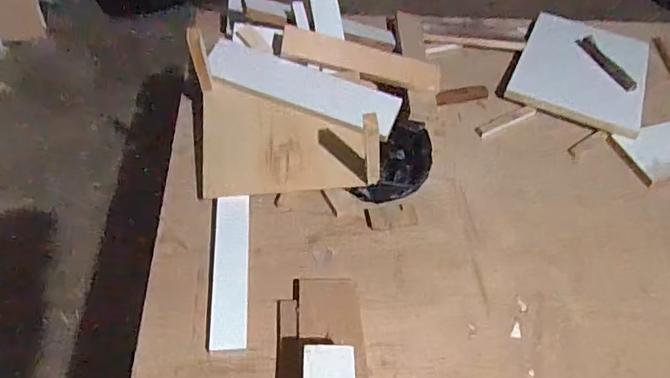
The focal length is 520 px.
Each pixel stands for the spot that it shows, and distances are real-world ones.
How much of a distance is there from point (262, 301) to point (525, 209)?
457 mm

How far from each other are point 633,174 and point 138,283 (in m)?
0.819

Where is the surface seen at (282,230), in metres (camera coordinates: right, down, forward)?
(-0.079, 0.062, 0.773)

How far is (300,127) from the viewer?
32.29 inches

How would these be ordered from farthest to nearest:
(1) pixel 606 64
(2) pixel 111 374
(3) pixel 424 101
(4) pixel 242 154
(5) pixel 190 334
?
1. (1) pixel 606 64
2. (3) pixel 424 101
3. (4) pixel 242 154
4. (5) pixel 190 334
5. (2) pixel 111 374

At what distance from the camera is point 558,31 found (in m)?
1.075

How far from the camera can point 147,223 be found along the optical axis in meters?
0.735

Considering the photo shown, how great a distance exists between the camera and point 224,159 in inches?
31.31

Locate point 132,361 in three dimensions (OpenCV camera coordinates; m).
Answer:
(-0.252, 0.214, 0.644)

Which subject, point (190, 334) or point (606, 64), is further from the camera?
point (606, 64)

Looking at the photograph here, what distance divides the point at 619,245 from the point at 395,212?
365mm

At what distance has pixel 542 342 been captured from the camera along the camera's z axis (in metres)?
0.690

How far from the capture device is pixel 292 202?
800 millimetres

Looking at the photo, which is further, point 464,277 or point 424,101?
point 424,101

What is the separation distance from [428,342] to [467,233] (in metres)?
0.199

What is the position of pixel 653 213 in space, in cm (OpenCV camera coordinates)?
(53.4, 4.2, 86.7)

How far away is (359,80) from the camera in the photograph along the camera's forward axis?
872 millimetres

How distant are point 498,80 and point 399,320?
55.1 centimetres

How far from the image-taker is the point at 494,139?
0.922 m

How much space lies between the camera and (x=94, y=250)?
65.7 cm

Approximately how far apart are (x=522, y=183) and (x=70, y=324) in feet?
2.324

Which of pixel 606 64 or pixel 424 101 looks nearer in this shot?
pixel 424 101

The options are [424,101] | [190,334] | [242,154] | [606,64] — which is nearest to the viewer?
[190,334]
